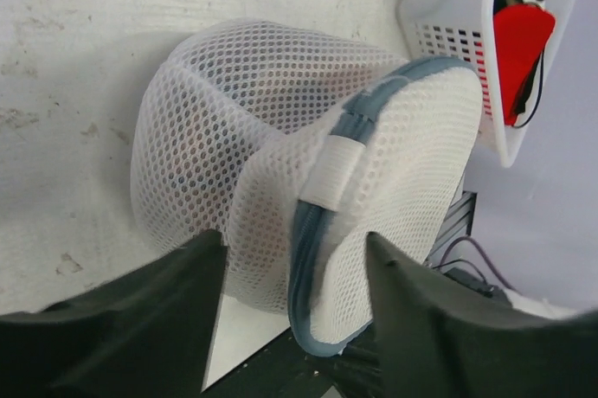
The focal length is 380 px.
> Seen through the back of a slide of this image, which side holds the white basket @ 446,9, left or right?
Left
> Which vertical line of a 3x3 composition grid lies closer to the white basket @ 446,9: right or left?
Right
